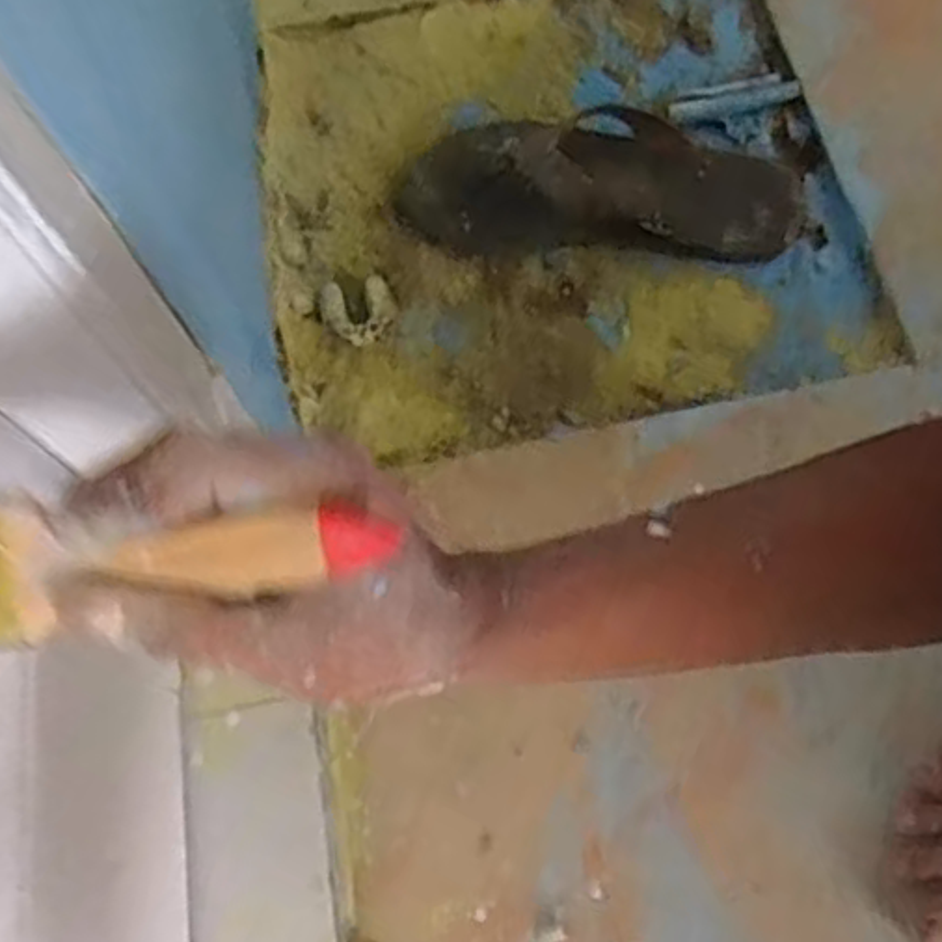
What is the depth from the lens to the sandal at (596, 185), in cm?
74.8
